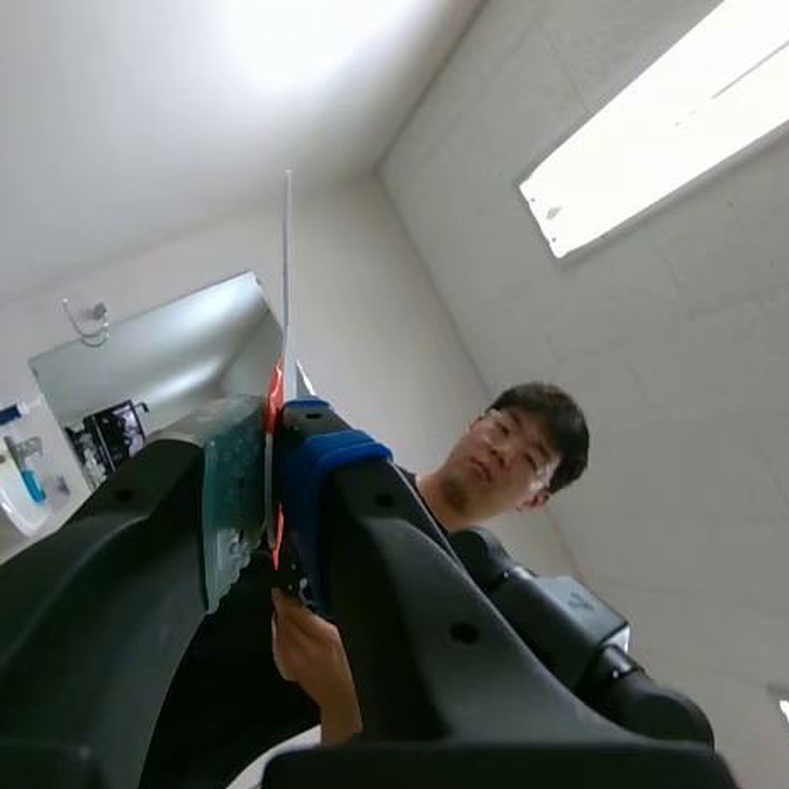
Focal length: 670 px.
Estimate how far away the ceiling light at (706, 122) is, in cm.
143.9
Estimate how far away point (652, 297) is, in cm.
172.6
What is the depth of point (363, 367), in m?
2.522
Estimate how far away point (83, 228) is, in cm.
198.0
